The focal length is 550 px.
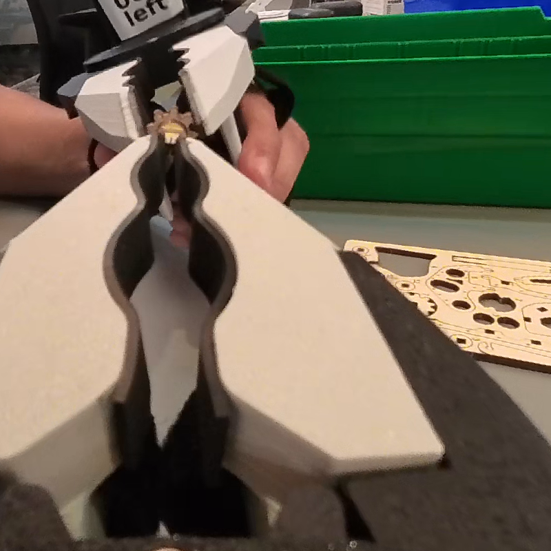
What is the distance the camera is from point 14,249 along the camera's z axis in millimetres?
90

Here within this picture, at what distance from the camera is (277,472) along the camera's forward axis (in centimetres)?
7.3

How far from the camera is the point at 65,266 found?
0.290 ft

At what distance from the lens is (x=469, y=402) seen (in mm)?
78

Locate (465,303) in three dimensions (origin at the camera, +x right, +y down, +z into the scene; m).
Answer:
(0.090, 0.010, 0.299)

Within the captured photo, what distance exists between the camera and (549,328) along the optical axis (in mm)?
285

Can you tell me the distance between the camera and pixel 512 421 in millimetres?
77

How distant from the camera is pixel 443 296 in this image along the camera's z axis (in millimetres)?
303

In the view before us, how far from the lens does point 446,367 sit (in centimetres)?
8.2

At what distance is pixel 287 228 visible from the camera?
0.103m
